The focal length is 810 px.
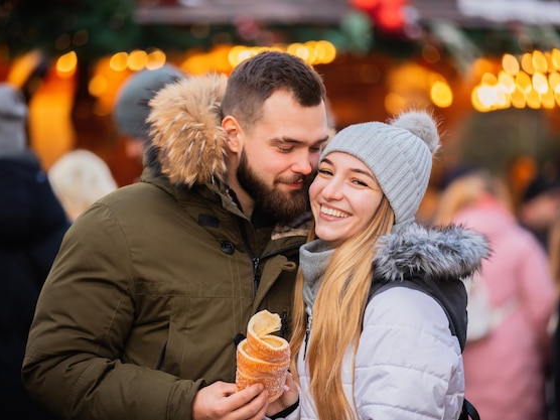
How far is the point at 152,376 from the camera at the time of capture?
105 inches

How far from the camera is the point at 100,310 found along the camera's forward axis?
270 cm

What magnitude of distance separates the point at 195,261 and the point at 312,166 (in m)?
0.58

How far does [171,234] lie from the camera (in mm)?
2840

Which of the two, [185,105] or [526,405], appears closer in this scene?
[185,105]

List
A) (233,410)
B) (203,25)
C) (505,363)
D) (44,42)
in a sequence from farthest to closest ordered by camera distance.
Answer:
(203,25) > (44,42) > (505,363) > (233,410)

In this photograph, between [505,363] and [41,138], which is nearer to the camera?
[505,363]

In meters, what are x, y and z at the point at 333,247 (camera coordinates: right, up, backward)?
(0.19, -0.13, -2.92)

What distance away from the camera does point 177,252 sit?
281 cm

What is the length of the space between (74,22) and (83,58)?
1.31 feet

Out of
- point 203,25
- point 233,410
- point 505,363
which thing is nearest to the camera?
point 233,410

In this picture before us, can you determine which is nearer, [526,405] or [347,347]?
[347,347]

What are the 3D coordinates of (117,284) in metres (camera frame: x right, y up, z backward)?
(-0.55, -0.25, -2.73)

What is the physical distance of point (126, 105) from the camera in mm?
4516

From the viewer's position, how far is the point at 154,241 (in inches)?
110

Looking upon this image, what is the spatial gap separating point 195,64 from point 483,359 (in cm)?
399

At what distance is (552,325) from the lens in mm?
5070

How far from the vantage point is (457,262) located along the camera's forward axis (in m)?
2.68

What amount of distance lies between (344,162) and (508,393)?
279 centimetres

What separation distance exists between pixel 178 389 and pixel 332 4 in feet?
19.8

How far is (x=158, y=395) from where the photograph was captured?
8.56ft

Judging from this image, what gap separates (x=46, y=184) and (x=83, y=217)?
1362 mm

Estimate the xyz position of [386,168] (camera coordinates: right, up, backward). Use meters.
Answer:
(0.36, 0.14, -2.77)
